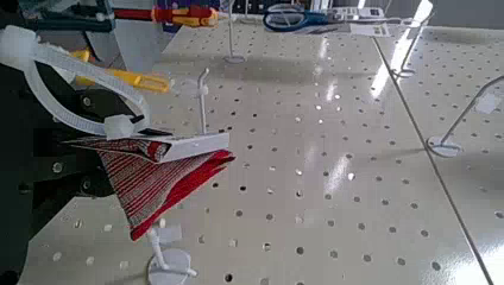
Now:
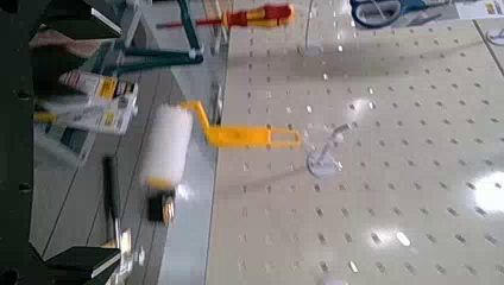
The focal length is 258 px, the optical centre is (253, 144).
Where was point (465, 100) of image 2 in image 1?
[363, 109]
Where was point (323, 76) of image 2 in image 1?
[240, 78]
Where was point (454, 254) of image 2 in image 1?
[318, 237]
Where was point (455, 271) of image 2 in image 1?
[315, 254]
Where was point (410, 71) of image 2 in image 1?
[320, 84]
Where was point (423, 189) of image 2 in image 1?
[304, 174]
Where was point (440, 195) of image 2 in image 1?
[319, 181]
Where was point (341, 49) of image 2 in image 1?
[264, 62]
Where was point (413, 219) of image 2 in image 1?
[284, 199]
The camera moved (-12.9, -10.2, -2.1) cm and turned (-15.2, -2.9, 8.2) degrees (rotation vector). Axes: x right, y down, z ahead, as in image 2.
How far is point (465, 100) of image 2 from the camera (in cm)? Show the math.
Same point in image 1: (363, 109)
Lens distortion: small
With the camera's turn undone = (363, 109) rotated by (15.2, 2.9, -8.2) degrees = (377, 14)
Parallax in x = 377 - 465 = -88 px
Pixels from centre = 377 - 253 = 124 px
Depth = (focal length * move right - pixels from centre * move ahead) / parallax = (258 * (-12.9) - 124 * (-2.1)) / (-88) = (-3328.2 - (-260.4)) / (-88) = -3067.8 / (-88) = 34.9 cm
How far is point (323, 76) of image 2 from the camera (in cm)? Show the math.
Same point in image 1: (240, 78)
Lens distortion: small
With the camera's turn undone = (240, 78) rotated by (15.2, 2.9, -8.2) degrees = (237, 0)
Parallax in x = 237 - 323 = -86 px
Pixels from centre = 237 - 253 = -16 px
Depth = (focal length * move right - pixels from centre * move ahead) / parallax = (258 * (-12.9) - (-16) * (-2.1)) / (-86) = (-3328.2 - 33.6) / (-86) = -3361.8 / (-86) = 39.1 cm
